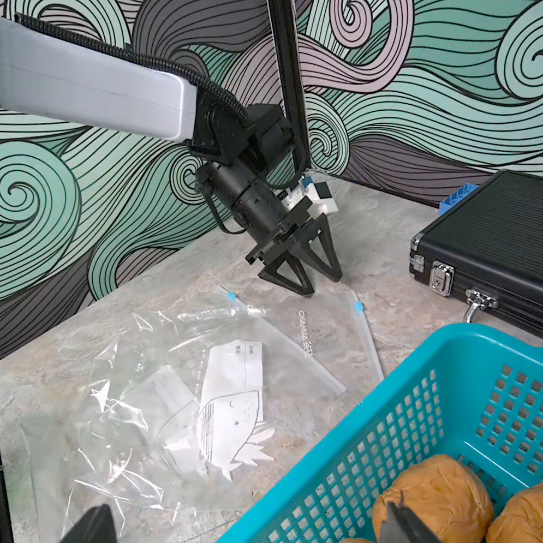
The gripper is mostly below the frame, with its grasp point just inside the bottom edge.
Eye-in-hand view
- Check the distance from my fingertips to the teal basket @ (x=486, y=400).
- 298 mm
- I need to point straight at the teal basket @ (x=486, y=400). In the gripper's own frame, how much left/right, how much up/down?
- 199 mm to the right / 111 mm down
